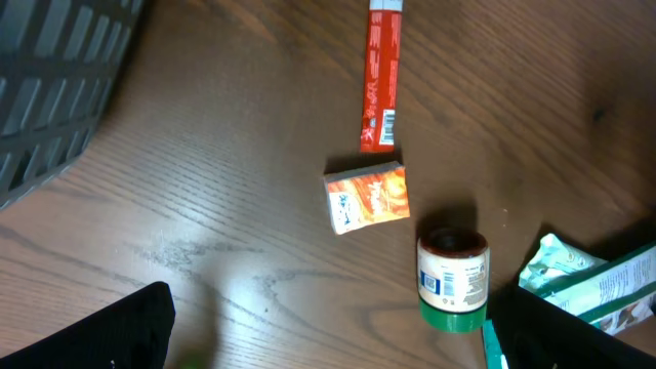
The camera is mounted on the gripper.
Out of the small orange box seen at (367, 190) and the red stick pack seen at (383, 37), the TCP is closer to the small orange box.
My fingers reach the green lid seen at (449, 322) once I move 4.5 inches right, 7.3 inches down and 6.2 inches forward.
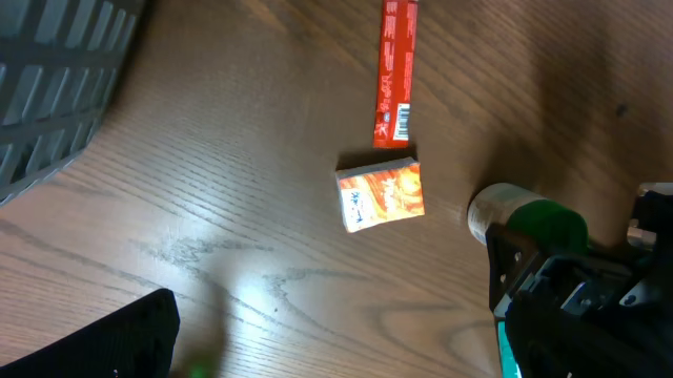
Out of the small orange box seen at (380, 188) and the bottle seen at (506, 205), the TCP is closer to the small orange box.
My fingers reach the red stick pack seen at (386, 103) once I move 1.6 inches right, 0.3 inches up and 9.1 inches forward.
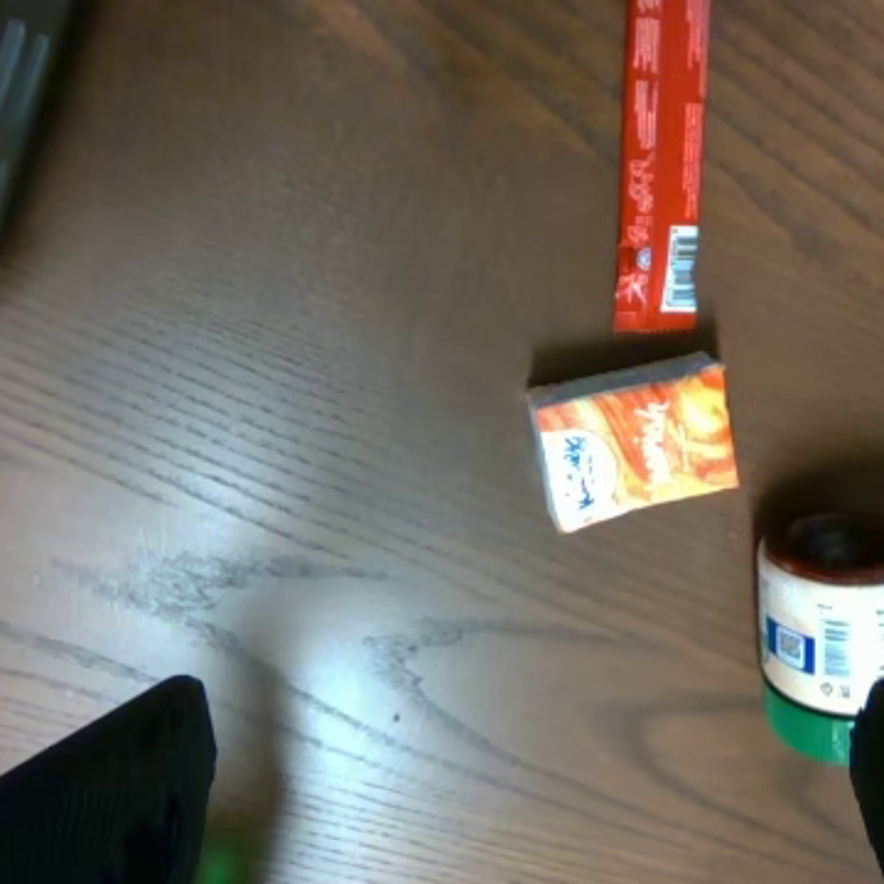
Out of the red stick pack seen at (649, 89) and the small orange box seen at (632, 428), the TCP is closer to the small orange box.
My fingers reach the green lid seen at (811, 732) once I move 4.5 inches right, 6.9 inches down and 6.5 inches forward.
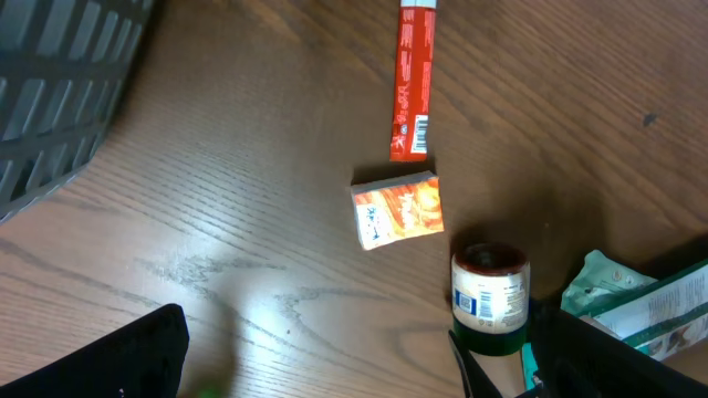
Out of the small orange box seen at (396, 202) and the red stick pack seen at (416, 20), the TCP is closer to the small orange box.
